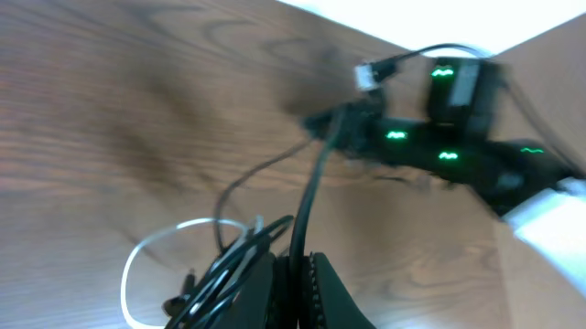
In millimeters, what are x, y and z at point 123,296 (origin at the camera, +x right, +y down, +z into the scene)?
(-195, 150, 334)

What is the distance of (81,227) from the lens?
1.067ft

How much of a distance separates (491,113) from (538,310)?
0.763 meters

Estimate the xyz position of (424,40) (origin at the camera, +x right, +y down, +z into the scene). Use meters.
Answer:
(0.320, -0.308, 0.732)

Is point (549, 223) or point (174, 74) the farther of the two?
point (174, 74)

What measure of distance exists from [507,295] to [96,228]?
0.976 meters

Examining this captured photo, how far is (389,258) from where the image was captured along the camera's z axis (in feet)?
1.908

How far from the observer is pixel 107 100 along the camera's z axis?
363mm

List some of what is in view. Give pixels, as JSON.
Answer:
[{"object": "black cable", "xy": [311, 191]}]

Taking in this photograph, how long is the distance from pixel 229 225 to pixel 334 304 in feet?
1.226

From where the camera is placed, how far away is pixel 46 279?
0.301 meters

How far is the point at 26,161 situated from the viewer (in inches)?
12.20

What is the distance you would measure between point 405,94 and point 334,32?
0.764ft

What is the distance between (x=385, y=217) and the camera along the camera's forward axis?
0.596 m

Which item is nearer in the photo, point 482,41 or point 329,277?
point 329,277

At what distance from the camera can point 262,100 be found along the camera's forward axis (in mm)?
489

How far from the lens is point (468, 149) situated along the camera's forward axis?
278mm

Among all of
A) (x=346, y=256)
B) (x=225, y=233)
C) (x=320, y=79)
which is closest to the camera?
(x=225, y=233)
